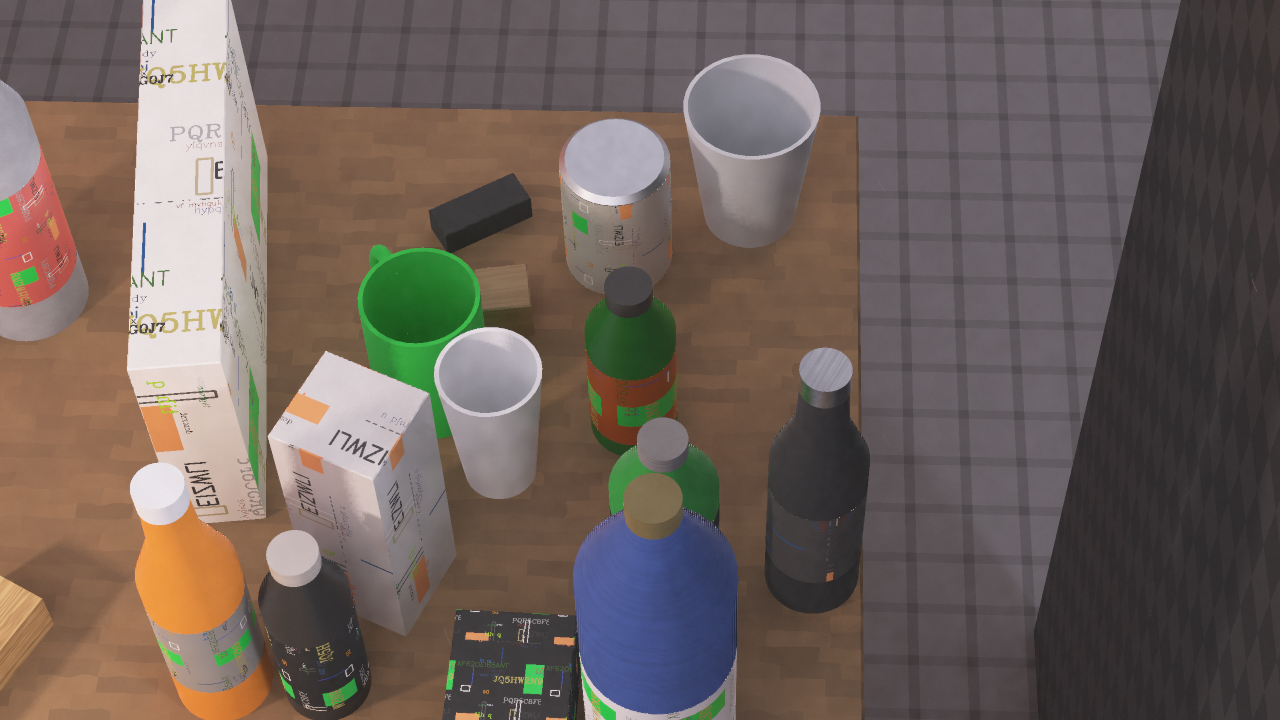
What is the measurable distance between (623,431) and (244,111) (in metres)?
0.340

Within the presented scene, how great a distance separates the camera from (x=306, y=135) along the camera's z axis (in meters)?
1.785

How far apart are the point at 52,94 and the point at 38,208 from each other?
51.96 inches

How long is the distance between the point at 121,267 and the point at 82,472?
0.553 ft

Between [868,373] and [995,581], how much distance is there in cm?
27.9

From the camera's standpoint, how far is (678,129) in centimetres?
178.0

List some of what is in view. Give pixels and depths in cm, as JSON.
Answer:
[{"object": "bottle", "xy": [817, 491], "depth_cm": 143.6}, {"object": "box", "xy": [200, 258], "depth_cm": 149.7}]

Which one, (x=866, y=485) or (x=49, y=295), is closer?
(x=866, y=485)

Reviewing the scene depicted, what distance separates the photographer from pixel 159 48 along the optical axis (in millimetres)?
1593

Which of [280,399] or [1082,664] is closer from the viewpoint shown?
[280,399]

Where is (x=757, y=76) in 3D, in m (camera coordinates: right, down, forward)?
(0.080, -0.193, 1.678)

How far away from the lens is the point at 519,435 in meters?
1.541

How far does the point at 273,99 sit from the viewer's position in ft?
9.362

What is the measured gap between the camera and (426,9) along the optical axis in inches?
115.26

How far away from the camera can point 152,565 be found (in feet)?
4.564

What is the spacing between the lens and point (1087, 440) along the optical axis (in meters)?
2.093

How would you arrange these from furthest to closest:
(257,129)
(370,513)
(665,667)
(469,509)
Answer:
(257,129) > (469,509) > (370,513) > (665,667)

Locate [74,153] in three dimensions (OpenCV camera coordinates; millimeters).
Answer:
(-409, -149, 1780)
